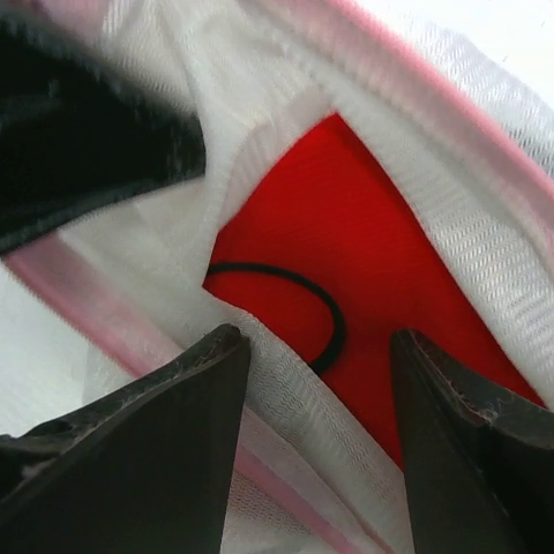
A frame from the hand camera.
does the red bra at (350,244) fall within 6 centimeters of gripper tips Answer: Yes.
